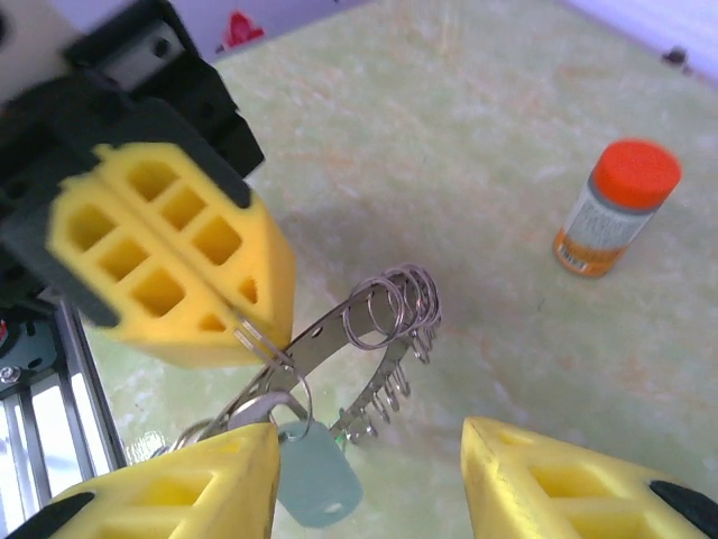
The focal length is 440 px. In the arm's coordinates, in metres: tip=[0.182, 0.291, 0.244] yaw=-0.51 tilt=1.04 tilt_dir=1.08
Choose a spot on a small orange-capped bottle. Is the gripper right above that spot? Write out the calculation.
Small orange-capped bottle: pixel (617, 207)
Where the gripper would land: (382, 526)
Error right in the picture ≈ 0.171 m
Error up in the picture ≈ 0.183 m
Picture right, in the arm's axes = (cos(yaw), sin(yaw)) = (cos(-0.51), sin(-0.51)) = (0.873, -0.488)
Picture up, in the arm's axes = (-sin(yaw), cos(yaw)) = (0.488, 0.873)
Move = error right × picture right + error up × picture up = 0.171 × (0.873, -0.488) + 0.183 × (0.488, 0.873) = (0.239, 0.076) m
New position = tip + move = (0.182, 0.291) + (0.239, 0.076) = (0.421, 0.367) m
Length of the move = √(0.239² + 0.076²) = 0.251 m
Lined up (within 0.02 m)? 0.251 ≥ 0.02, so no
